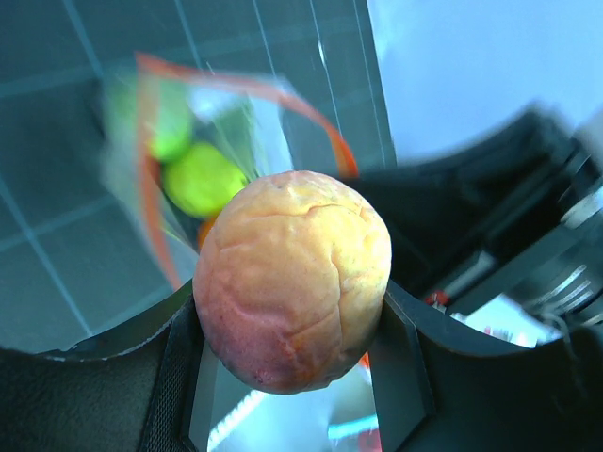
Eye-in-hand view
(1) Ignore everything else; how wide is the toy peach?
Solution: 5.3 cm
